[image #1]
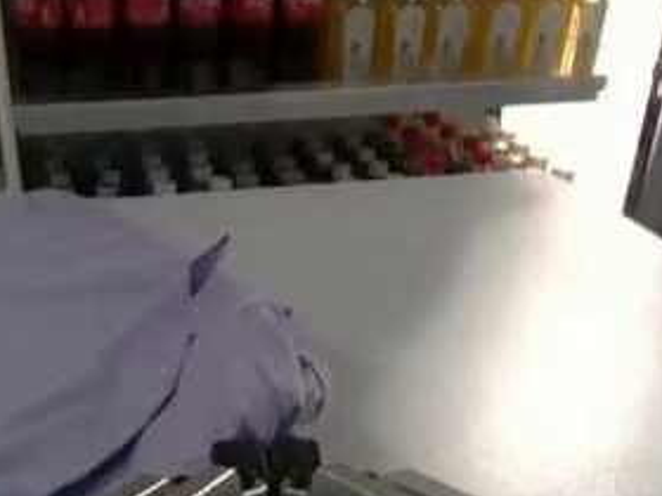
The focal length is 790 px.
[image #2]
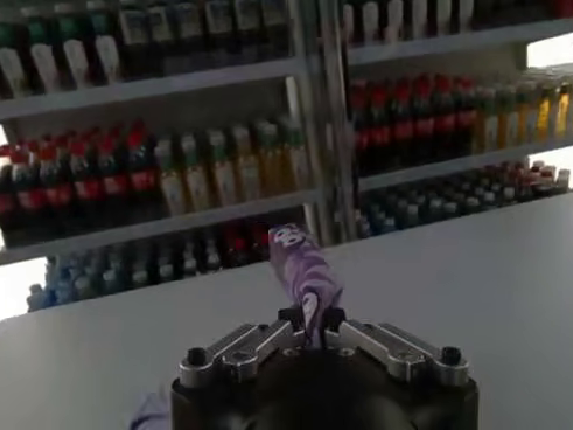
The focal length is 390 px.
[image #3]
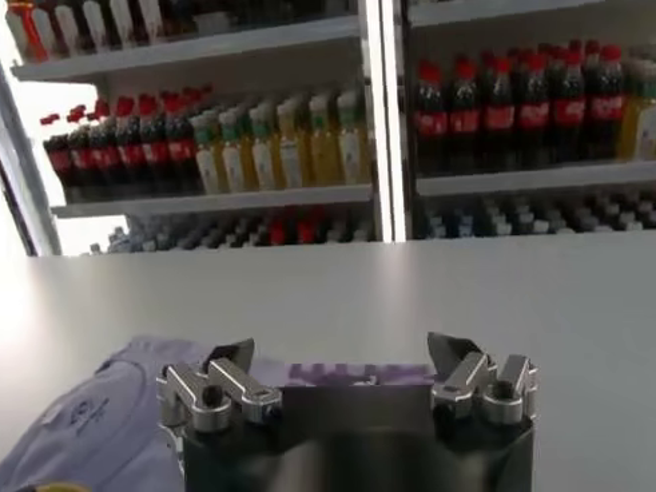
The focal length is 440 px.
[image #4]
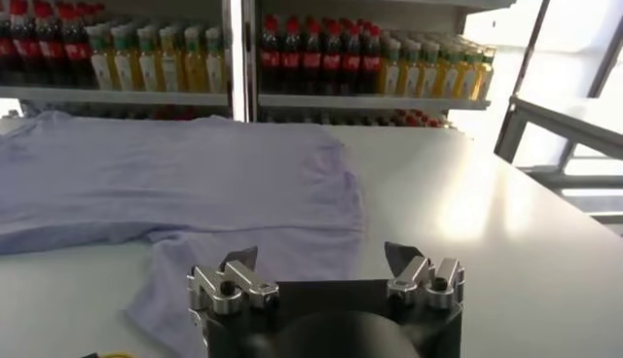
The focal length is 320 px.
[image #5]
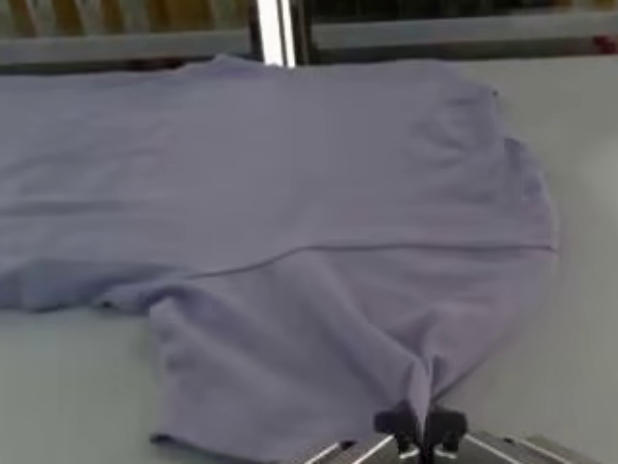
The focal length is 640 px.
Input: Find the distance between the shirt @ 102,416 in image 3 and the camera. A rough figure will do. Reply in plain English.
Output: Measured from the camera, the shirt @ 102,416 in image 3 is 305 mm away.
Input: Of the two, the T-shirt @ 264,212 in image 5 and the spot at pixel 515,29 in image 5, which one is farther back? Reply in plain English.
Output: Measured from the camera, the farther of the T-shirt @ 264,212 in image 5 and the spot at pixel 515,29 in image 5 is the spot at pixel 515,29 in image 5.
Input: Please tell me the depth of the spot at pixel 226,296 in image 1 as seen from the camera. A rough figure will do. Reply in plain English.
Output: The estimated depth of the spot at pixel 226,296 in image 1 from the camera is 416 mm.
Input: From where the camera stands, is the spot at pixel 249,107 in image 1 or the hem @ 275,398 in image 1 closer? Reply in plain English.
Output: Comparing the spot at pixel 249,107 in image 1 with the hem @ 275,398 in image 1, the nearer to the camera is the hem @ 275,398 in image 1.
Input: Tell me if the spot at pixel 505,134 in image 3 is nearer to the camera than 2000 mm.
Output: Yes.
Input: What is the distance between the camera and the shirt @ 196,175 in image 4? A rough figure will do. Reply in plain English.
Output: The range from the camera to the shirt @ 196,175 in image 4 is 445 mm.
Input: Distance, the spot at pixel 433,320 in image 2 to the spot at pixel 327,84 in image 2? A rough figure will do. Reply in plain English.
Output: The distance separating the spot at pixel 433,320 in image 2 and the spot at pixel 327,84 in image 2 is roughly 681 mm.
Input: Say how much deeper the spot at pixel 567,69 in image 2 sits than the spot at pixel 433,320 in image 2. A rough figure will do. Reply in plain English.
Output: From the viewpoint, the spot at pixel 567,69 in image 2 is farther than the spot at pixel 433,320 in image 2 by approximately 947 mm.
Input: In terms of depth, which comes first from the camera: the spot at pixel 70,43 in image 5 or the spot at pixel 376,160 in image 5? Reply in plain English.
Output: Of the spot at pixel 70,43 in image 5 and the spot at pixel 376,160 in image 5, the lower depth value goes to the spot at pixel 376,160 in image 5.
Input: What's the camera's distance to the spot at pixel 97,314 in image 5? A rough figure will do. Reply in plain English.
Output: From where the picture was taken, the spot at pixel 97,314 in image 5 is about 309 mm away.
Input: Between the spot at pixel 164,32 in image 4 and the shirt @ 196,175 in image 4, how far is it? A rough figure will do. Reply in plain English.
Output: Measured in 3D, the distance from the shirt @ 196,175 in image 4 to the spot at pixel 164,32 in image 4 is 825 mm.
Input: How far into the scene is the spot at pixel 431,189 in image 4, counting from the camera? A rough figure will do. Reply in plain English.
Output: Along the camera's viewing axis, the spot at pixel 431,189 in image 4 is 459 mm out.
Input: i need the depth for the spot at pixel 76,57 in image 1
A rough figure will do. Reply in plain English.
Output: The photo places the spot at pixel 76,57 in image 1 at a depth of 1017 mm.
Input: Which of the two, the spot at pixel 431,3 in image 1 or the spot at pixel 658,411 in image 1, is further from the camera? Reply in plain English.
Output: Comparing how far the spot at pixel 431,3 in image 1 and the spot at pixel 658,411 in image 1 are from the camera, the farther is the spot at pixel 431,3 in image 1.
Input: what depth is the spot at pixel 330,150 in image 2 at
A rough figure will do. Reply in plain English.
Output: The distance between the lens and the spot at pixel 330,150 in image 2 is 1009 mm.
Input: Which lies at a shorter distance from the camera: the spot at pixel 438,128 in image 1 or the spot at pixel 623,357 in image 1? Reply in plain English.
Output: From the camera's viewpoint, the closer of the spot at pixel 438,128 in image 1 and the spot at pixel 623,357 in image 1 is the spot at pixel 623,357 in image 1.
